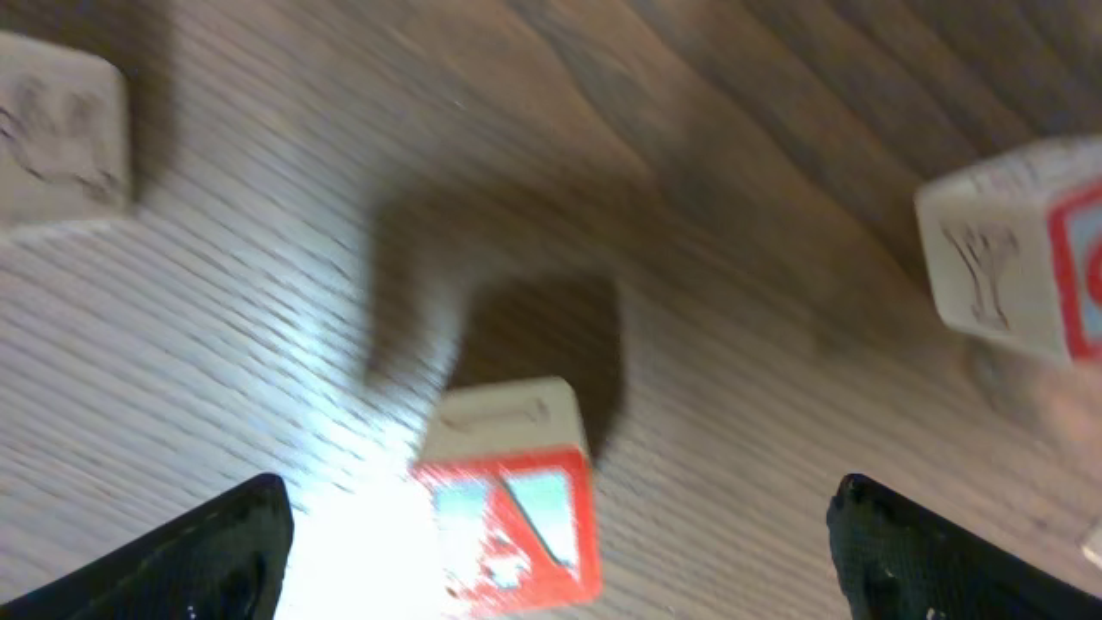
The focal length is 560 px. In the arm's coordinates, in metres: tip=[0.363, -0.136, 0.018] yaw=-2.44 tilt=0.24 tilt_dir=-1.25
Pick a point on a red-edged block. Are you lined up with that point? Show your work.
Red-edged block: pixel (513, 515)
Spot straight below the gripper: (549, 509)
Gap right in the picture ≈ -0.006 m
Gap up in the picture ≈ 0.001 m
Picture right, in the arm's axes = (cos(yaw), sin(yaw)) = (cos(-2.44), sin(-2.44)) = (-0.764, -0.645)
Picture up, in the arm's axes = (-sin(yaw), cos(yaw)) = (0.645, -0.764)
Move = gap right × picture right + gap up × picture up = -0.006 × (-0.764, -0.645) + 0.001 × (0.645, -0.764) = (0.005, 0.003) m
New position = tip + move = (0.363, -0.136) + (0.005, 0.003) = (0.368, -0.133) m
Length of the move = √(0.005² + 0.003²) = 0.006 m
Lined up (within 0.02 m)? 0.006 < 0.02, so yes
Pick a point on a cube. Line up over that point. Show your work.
Cube: pixel (1011, 212)
Spot straight below the gripper: (549, 509)
Gap right in the picture ≈ 0.077 m
Gap up in the picture ≈ 0.050 m
Picture right, in the arm's axes = (cos(yaw), sin(yaw)) = (cos(-2.44), sin(-2.44)) = (-0.764, -0.645)
Picture up, in the arm's axes = (-sin(yaw), cos(yaw)) = (0.645, -0.764)
Move = gap right × picture right + gap up × picture up = 0.077 × (-0.764, -0.645) + 0.050 × (0.645, -0.764) = (-0.027, -0.088) m
New position = tip + move = (0.363, -0.136) + (-0.027, -0.088) = (0.336, -0.224) m
Length of the move = √((-0.027)² + (-0.088)²) = 0.092 m
Lined up to begin with (within 0.02 m)? 0.092 ≥ 0.02, so no
